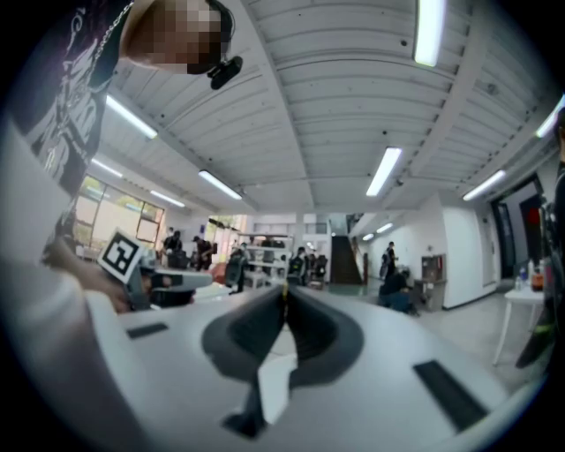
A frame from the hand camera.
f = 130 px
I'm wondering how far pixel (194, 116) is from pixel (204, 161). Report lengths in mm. About 1112 mm
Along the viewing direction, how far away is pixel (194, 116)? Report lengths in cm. About 135.1 cm
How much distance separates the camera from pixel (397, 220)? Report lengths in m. About 3.839 m
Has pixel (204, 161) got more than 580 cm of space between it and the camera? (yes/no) No
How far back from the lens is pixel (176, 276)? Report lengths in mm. About 166 mm
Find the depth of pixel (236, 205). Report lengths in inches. About 186.8 in
